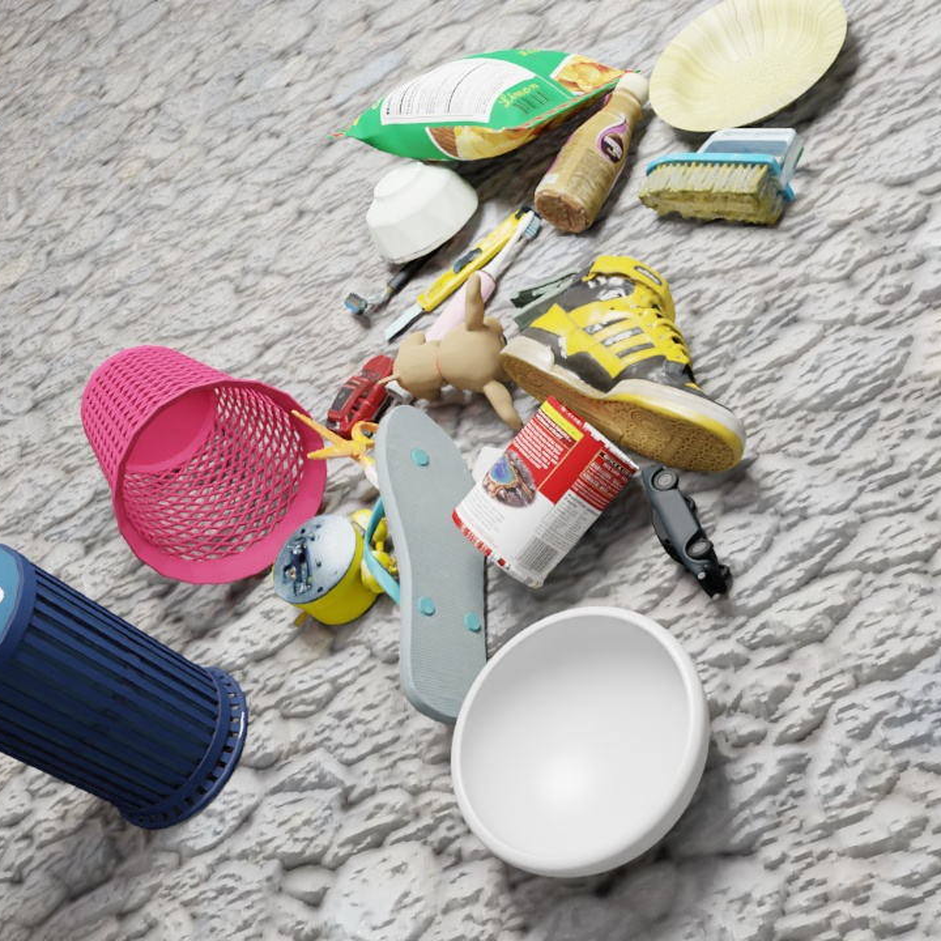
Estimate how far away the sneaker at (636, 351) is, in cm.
92.6
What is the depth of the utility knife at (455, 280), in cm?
115.4
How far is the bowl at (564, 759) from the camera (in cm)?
77.7
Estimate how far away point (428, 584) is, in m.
0.901
